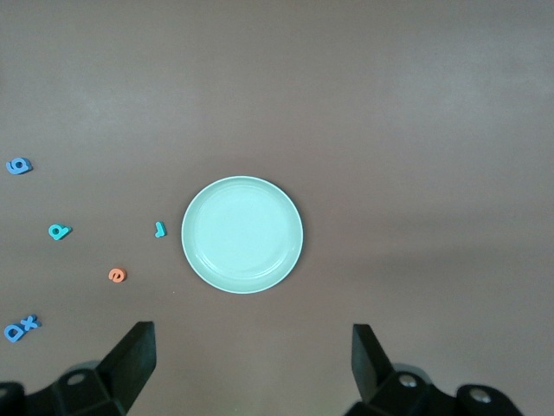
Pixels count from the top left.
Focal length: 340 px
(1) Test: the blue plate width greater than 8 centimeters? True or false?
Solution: true
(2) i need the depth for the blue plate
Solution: 57.0 centimeters
